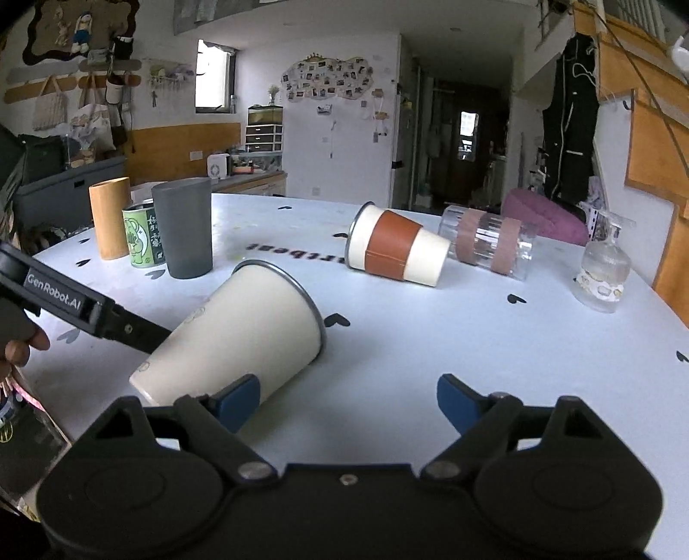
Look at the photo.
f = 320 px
the point at (244, 152) distance from lens ... 269.5 cm
the point at (244, 152) → the point at (172, 327) length ... 295.1 cm
straight-line distance the point at (549, 434) to the point at (345, 393) ... 15.3 cm
camera-nearest of the point at (345, 393) and the point at (557, 300) ... The point at (345, 393)
measured depth of the point at (150, 530) ... 3.3 cm
point-to-point distance the point at (557, 300)–the point at (333, 461) ... 32.3 cm
camera range to the point at (172, 327) ... 25.1 cm
closest between the point at (333, 461) and the point at (549, 434) ... The point at (549, 434)
